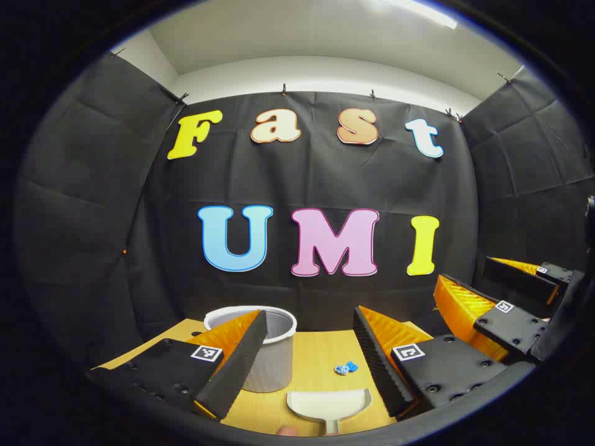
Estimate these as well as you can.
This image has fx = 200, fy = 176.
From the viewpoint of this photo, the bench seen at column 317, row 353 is 46.7 cm away.
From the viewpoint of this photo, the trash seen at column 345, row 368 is 37.1 cm away.
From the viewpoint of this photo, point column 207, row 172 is 62.8 cm away.
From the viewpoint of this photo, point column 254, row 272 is 60.7 cm away.
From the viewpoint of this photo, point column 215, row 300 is 61.2 cm away.
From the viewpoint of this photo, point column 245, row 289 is 60.7 cm away.
